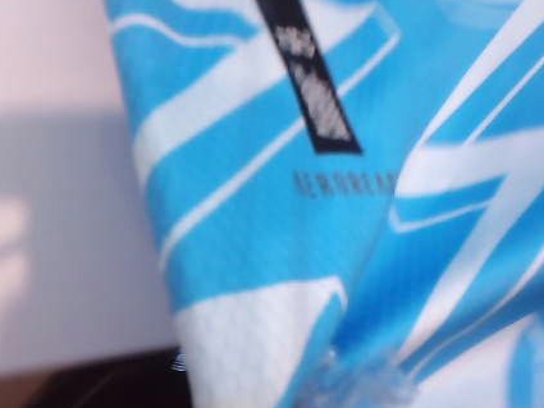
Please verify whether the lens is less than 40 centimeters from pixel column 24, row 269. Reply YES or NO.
YES
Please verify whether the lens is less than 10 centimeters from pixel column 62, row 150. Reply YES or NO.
NO
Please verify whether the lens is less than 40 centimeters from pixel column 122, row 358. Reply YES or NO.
YES
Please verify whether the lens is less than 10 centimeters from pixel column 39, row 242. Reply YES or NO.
NO
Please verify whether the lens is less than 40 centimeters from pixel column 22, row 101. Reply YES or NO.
YES
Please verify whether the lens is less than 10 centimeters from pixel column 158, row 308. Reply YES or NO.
NO
